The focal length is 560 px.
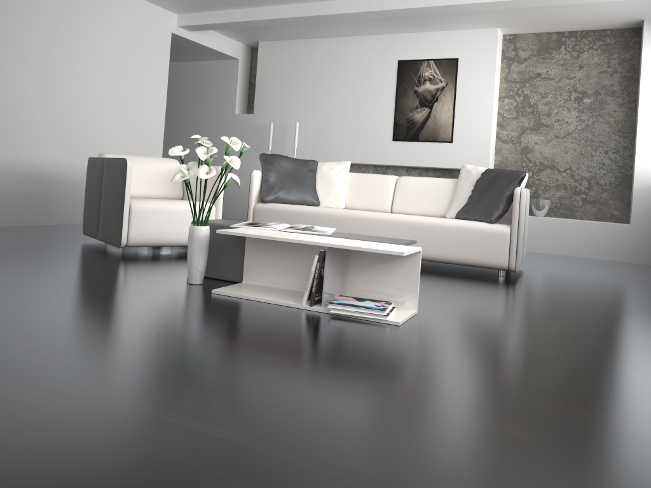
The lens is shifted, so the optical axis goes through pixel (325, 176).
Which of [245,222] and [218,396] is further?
[245,222]

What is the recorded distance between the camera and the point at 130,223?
3.79 meters

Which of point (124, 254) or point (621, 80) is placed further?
point (621, 80)

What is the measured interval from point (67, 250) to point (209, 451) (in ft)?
10.1

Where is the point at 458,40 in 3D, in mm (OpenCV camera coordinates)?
(1568, -1608, 6589)

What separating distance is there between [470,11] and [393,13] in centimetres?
76

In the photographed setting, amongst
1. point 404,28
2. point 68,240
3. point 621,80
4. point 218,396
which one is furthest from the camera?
point 404,28

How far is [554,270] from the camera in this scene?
4.66 m

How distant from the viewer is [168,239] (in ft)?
13.0

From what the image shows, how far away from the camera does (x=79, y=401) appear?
4.57 feet

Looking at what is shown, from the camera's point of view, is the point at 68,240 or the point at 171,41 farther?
the point at 171,41

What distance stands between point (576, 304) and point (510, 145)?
3617 mm

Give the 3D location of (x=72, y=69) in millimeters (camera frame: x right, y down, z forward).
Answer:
(-2487, -1057, 5510)

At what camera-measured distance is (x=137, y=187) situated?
4.38 meters

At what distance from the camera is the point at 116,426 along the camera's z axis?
1.27 meters

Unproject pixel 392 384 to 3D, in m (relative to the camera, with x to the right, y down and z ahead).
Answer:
(0.20, 0.62, 1.67)

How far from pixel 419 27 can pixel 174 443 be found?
6027 mm

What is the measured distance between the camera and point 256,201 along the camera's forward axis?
4.86 meters

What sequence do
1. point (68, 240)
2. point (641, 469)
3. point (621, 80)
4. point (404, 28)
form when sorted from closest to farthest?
point (641, 469)
point (68, 240)
point (621, 80)
point (404, 28)

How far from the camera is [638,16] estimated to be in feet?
18.6

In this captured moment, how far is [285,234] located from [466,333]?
3.28 ft

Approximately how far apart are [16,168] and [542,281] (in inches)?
179

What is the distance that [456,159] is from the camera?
21.5 feet
